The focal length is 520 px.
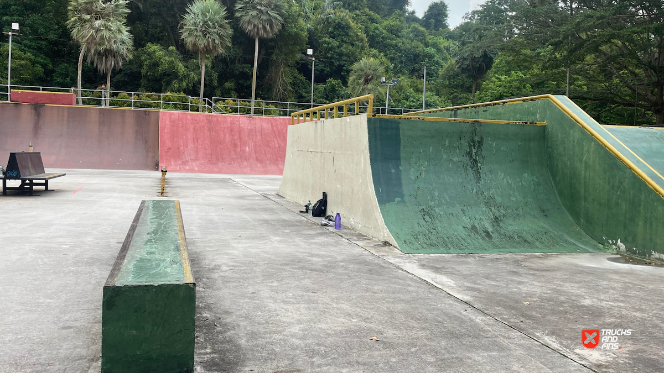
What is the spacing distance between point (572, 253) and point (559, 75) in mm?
26632

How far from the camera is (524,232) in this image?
835cm

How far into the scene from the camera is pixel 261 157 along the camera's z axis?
94.7 ft

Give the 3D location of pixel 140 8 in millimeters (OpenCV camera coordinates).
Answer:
(-18400, -17099, 50219)

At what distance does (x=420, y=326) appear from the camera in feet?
13.9

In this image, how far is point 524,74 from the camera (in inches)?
2157

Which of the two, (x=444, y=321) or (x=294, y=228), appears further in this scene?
(x=294, y=228)

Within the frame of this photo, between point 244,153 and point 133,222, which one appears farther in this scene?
point 244,153

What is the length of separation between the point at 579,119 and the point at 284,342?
7143 millimetres

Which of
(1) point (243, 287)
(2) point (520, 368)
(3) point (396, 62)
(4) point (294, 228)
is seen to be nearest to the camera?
(2) point (520, 368)

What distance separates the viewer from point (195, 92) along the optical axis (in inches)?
1857

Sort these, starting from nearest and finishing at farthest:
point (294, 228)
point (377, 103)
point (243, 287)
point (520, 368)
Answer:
point (520, 368) < point (243, 287) < point (294, 228) < point (377, 103)

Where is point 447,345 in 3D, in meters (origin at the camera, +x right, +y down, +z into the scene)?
(0.85, 1.16, 3.83)

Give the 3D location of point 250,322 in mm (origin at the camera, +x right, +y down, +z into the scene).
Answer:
(-657, 1095, 4211)

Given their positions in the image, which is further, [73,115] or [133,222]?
[73,115]

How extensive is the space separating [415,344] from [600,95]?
29.5 m

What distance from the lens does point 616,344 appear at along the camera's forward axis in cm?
393

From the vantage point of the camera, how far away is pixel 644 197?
7.51 metres

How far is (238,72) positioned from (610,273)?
1896 inches

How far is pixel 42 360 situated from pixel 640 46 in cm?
2692

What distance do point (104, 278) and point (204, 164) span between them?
22963mm

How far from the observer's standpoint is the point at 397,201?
8539 mm

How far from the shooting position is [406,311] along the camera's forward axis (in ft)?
15.1
